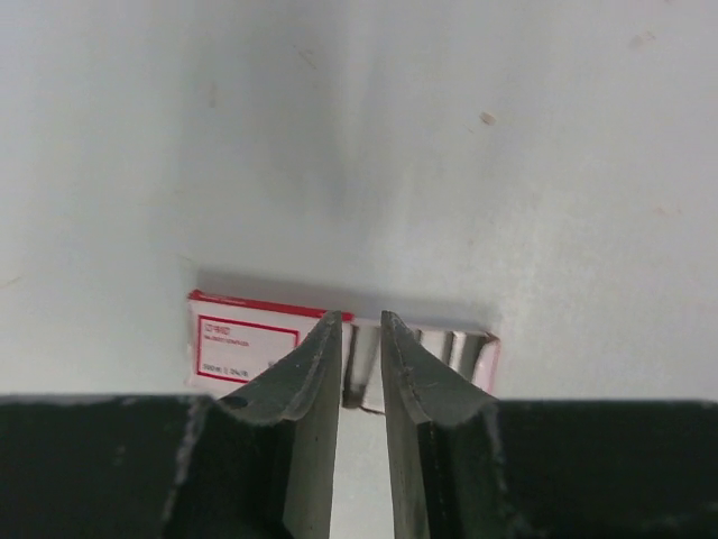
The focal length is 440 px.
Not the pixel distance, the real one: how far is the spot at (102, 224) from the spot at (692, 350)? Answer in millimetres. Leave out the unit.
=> 245
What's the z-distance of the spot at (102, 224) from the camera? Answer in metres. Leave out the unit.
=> 0.181
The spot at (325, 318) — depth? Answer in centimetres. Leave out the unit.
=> 13.6
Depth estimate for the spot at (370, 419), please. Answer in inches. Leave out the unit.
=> 7.4
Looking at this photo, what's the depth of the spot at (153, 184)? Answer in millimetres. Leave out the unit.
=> 176
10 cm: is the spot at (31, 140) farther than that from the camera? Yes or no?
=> Yes
